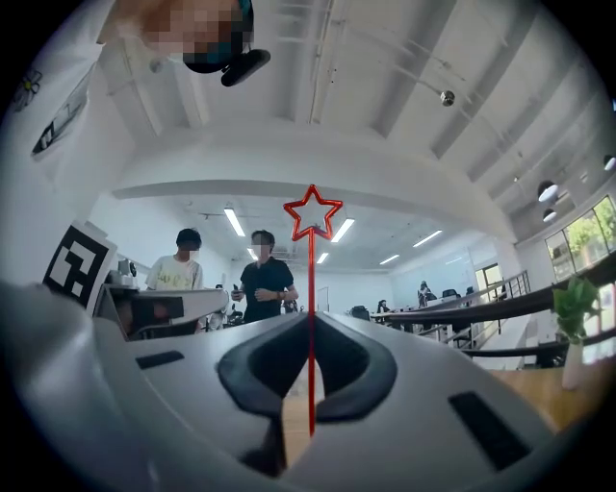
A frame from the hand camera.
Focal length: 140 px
Say whether the surface at <403, 184> sits closer to the lens than the surface at <295, 169> does.
=> No
Guess how far the surface at <301, 186> is from the lens. [meters]
=> 1.30 meters
Kindly provide the distance between the surface at <190, 168> and the surface at <241, 156>. [meters]
=> 0.57 meters
In the actual world, the surface at <301, 196> is how far from the surface at <283, 233> in meters?
=> 3.46 meters
What's the depth to the surface at <241, 156> in meters?
=> 1.31 meters
Is the separation between the surface at <283, 233> and the camera under 9 meters?
=> Yes
Is distance camera to the surface at <301, 196> smaller than 0.6 meters?
=> No
How far does the surface at <403, 184> sit from the surface at <295, 169> in meters?
=> 1.33 meters
